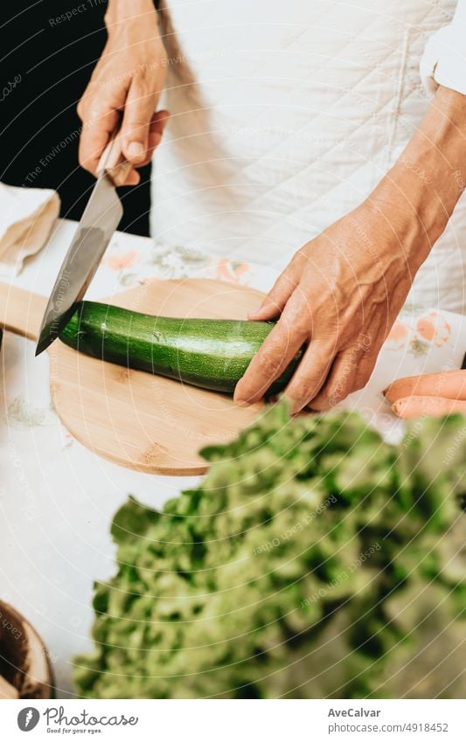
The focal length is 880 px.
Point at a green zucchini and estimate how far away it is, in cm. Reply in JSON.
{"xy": [171, 345], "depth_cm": 74.6}
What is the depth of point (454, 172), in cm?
71.3
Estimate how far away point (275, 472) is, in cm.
47.5
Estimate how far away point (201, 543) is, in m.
0.483
